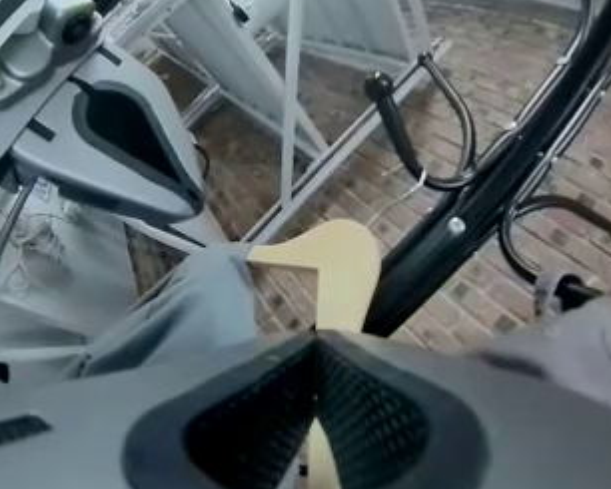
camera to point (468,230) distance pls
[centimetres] 21.0 cm.
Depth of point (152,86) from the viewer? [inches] 6.0 in.
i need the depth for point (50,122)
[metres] 0.114 m.
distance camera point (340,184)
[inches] 35.5 in.
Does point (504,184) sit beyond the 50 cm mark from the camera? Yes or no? No.
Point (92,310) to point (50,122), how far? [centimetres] 90.5 cm.
